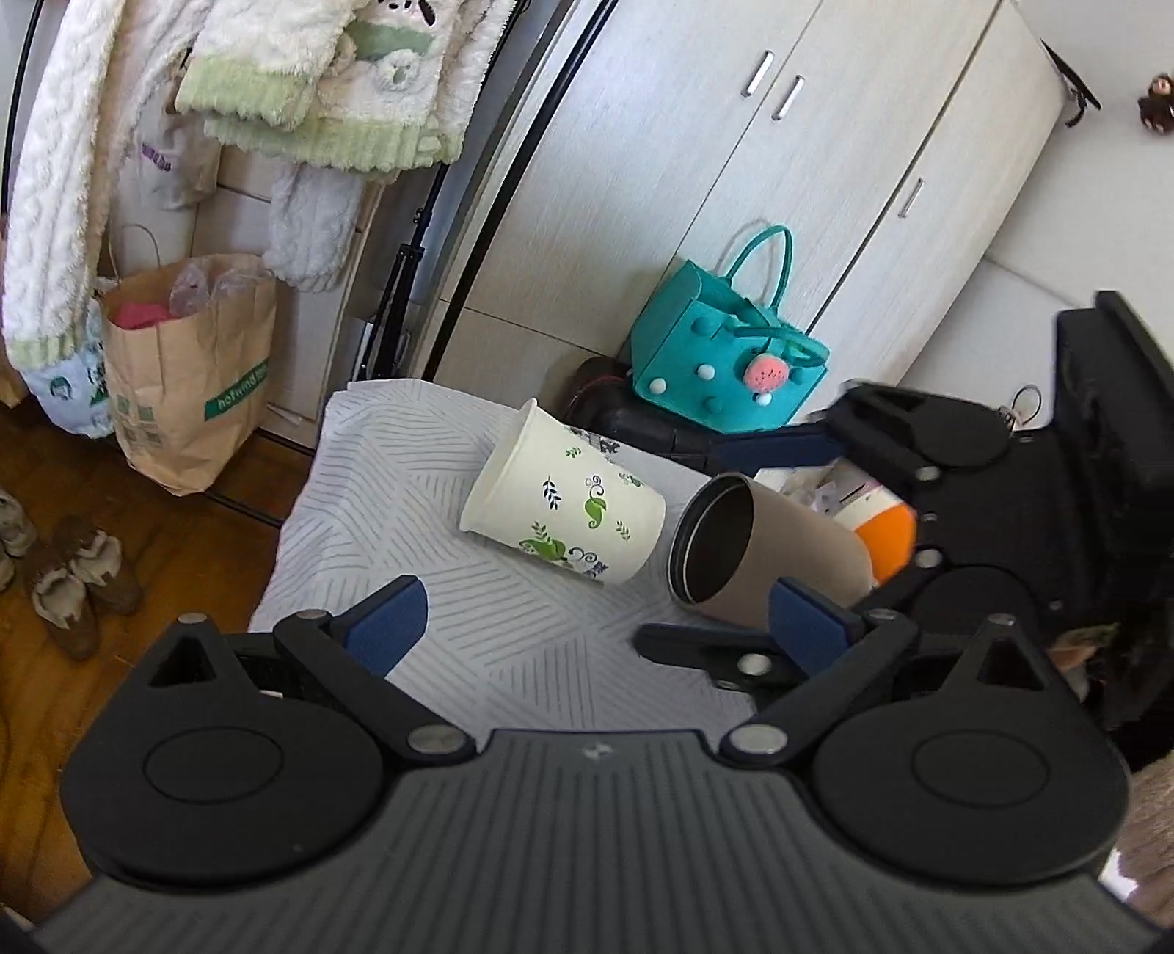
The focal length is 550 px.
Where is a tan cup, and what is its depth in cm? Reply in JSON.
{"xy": [752, 544], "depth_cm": 24.6}
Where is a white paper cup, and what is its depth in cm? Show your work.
Position in the image: (548, 494)
Endpoints: (537, 557), (602, 453)
Apparent size = √((602 − 537)² + (557 − 453)²) = 123 px
Real size ≈ 5.5 cm
Depth = focal length × real size / apparent size = 550 × 5.5 / 123 = 24.6 cm
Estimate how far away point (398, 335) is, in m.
1.141
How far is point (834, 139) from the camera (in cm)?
81.1
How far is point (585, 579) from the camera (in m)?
0.270
